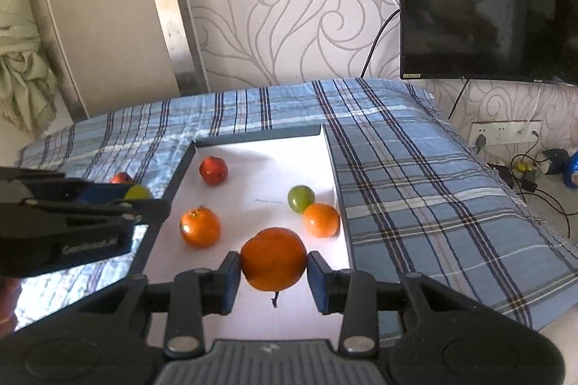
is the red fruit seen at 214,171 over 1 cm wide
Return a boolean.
True
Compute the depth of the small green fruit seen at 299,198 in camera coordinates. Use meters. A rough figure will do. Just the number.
0.29
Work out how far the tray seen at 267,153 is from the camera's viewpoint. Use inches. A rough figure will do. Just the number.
15
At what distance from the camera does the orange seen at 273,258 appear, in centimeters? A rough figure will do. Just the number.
13
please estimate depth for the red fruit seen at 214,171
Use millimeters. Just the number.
348
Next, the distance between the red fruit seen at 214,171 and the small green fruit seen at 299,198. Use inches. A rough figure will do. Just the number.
5
